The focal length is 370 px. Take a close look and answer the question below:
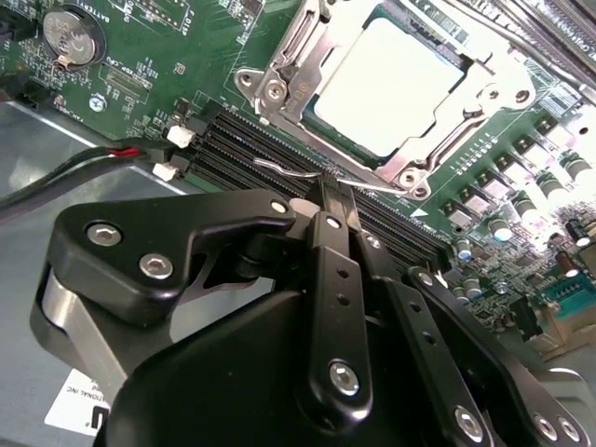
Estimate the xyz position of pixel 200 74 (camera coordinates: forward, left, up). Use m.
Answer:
(0.152, 0.040, 0.061)

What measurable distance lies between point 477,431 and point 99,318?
71mm

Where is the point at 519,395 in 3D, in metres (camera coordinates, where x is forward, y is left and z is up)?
(0.082, -0.050, -0.039)

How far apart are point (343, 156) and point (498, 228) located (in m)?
0.083

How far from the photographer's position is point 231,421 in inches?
2.19

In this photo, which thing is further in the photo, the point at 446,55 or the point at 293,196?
the point at 293,196

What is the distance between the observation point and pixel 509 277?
0.669ft

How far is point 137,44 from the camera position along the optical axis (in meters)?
0.147

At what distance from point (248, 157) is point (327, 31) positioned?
65 mm

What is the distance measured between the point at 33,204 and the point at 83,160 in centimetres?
2.4

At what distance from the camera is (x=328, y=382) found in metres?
0.062

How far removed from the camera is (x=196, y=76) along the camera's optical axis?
15.3 centimetres

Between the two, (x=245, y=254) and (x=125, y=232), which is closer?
(x=125, y=232)

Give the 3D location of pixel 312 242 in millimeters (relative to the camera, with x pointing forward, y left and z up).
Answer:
(107, -4, -6)

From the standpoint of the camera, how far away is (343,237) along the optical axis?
0.117 m

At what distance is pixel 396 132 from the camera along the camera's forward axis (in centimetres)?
15.0

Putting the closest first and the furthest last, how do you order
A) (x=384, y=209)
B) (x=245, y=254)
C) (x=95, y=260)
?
(x=95, y=260)
(x=245, y=254)
(x=384, y=209)

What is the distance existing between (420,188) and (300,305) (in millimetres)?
113

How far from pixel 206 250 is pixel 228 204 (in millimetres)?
16

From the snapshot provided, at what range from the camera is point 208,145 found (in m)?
0.169

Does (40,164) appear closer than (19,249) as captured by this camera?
No

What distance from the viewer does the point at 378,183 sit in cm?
17.4

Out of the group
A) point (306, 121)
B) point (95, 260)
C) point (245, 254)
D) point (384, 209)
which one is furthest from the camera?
point (384, 209)
